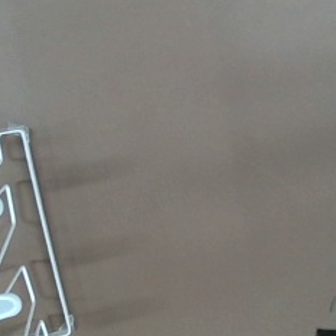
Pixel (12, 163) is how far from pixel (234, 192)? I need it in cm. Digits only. 23.5
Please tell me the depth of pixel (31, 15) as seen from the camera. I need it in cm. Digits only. 55.0
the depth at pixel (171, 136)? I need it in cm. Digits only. 58.9
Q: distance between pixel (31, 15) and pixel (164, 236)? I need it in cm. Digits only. 26.7
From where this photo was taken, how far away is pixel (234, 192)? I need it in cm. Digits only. 60.9
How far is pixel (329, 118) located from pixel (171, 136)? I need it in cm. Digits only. 17.5
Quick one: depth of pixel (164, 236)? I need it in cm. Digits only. 61.0
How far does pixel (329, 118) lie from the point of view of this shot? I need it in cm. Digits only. 60.5
